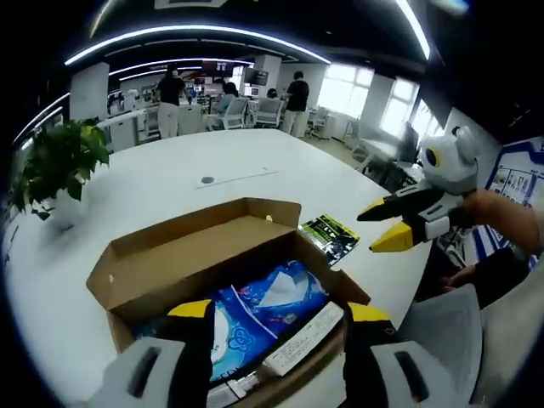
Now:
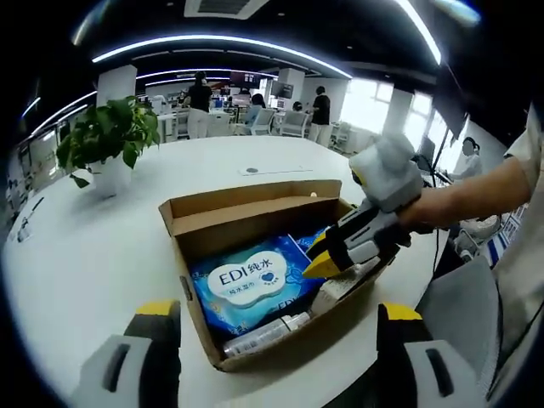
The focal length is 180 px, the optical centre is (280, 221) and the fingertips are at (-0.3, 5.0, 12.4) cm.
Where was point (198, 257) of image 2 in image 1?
[140, 318]
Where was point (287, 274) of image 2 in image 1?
[230, 337]
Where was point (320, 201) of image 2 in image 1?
[271, 239]
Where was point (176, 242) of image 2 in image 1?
[111, 315]
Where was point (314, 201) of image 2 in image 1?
[263, 242]
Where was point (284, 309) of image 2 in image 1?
[227, 378]
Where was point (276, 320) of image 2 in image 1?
[221, 385]
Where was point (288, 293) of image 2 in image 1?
[230, 362]
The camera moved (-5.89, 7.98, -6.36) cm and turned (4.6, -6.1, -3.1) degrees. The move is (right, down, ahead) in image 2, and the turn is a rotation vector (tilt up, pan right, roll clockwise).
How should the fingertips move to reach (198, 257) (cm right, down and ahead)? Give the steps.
Match in image 1: (140, 318)
Lens distortion: too large to triangulate
Depth ≈ 21.8 cm
Right of the camera ≈ -10.9 cm
Down from the camera ≈ 4.7 cm
From the fingertips = (right, down, depth) - fingertips = (-10.9, 4.7, 21.8) - (-0.3, 5.0, 12.4) = (-10.6, -0.3, 9.4) cm
Between the fingers? no
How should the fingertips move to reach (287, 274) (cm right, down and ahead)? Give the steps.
Match in image 1: (230, 337)
Lens distortion: too large to triangulate
Depth ≈ 23.3 cm
Right of the camera = (x - centre x) × depth / focal length = (287 - 280) × 23.3 / 180 = 0.9 cm
Down from the camera = (y - centre y) × depth / focal length = (274 - 221) × 23.3 / 180 = 6.9 cm
From the fingertips = (right, down, depth) - fingertips = (0.9, 6.9, 23.3) - (-0.3, 5.0, 12.4) = (1.2, 1.9, 10.9) cm
Between the fingers? no
